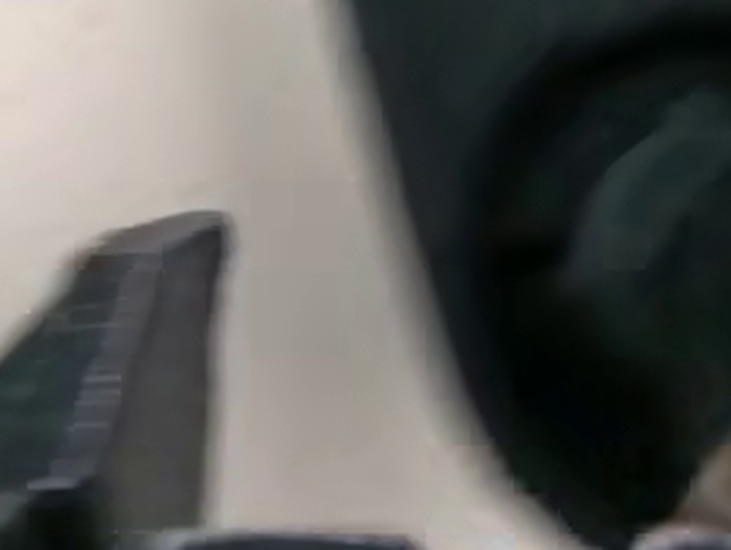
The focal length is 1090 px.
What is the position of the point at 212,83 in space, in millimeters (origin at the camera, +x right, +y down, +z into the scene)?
(-19, -25, 141)

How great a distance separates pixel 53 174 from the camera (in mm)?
143

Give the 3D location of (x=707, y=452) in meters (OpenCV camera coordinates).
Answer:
(0.027, 0.014, 0.084)

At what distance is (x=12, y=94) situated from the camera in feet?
0.479

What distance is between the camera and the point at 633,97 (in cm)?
11.6

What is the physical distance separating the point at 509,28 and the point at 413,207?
0.074 feet

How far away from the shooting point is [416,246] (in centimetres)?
10.8

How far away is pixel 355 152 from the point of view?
135 millimetres

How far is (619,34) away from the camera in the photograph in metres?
0.115

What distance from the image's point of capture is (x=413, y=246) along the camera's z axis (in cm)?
10.8

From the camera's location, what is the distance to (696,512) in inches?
3.58

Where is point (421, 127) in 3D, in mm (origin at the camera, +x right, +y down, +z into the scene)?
(6, -15, 110)

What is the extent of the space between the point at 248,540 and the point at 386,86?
0.061 metres

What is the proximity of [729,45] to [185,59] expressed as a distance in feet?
0.224

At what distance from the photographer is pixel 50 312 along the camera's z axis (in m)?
0.082
